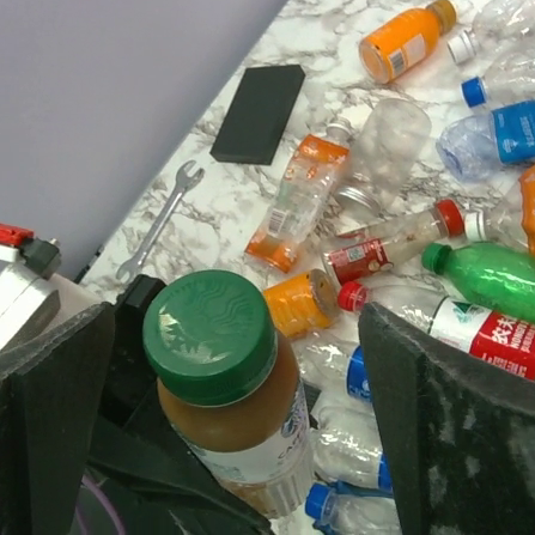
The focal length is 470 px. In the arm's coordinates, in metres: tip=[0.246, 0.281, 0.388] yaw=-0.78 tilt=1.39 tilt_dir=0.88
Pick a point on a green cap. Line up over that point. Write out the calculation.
Green cap: at (211, 335)
Going straight down, the gripper lands at: (234, 312)
Offset right in the image ≈ -0.006 m
Offset up in the image ≈ -0.008 m
Image right, in the arm's axes = (cos(yaw), sin(yaw)) = (cos(-0.78), sin(-0.78)) = (0.711, -0.703)
Image up, in the arm's axes = (-sin(yaw), cos(yaw)) = (0.703, 0.711)
Move = offset right × image right + offset up × image up = -0.006 × (0.711, -0.703) + (-0.008) × (0.703, 0.711) = (-0.010, -0.001) m
Goal = tip + move = (0.246, 0.281) + (-0.010, -0.001) = (0.236, 0.280) m
Length of the move = √((-0.010)² + (-0.001)²) = 0.010 m
Already lined up (within 0.02 m)? 0.010 < 0.02, so yes
